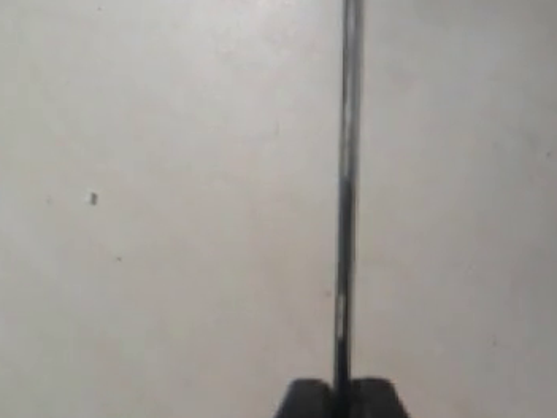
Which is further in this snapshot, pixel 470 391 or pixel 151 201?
pixel 151 201

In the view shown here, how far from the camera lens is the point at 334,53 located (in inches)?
8.47

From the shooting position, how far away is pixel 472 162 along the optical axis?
187 millimetres

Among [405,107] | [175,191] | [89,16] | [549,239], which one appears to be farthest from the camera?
[89,16]

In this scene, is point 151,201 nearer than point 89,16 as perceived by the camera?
Yes

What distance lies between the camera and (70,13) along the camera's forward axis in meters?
0.284

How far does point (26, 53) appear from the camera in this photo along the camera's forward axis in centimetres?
29.5

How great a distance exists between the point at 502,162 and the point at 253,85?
81 millimetres

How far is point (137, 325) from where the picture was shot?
246 millimetres

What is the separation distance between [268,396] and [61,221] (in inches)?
4.06

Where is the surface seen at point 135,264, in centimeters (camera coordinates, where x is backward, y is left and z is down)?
(-24.9, 4.4, 1.7)

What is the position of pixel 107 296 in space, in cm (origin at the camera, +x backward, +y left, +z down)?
(-25.5, 5.4, 2.8)

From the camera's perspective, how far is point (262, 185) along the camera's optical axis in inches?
8.82

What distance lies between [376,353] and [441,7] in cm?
8.9

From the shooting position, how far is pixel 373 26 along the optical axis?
209mm

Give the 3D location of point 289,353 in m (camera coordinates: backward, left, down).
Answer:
(-0.211, -0.003, 0.039)

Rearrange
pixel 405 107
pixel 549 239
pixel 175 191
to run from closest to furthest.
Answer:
pixel 549 239, pixel 405 107, pixel 175 191

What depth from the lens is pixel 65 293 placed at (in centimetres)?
26.7

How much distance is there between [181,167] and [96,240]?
0.137ft

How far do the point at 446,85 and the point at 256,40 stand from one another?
0.065 metres

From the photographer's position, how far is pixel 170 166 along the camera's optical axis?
9.69 inches

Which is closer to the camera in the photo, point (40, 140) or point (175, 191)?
point (175, 191)

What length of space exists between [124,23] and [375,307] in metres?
0.134
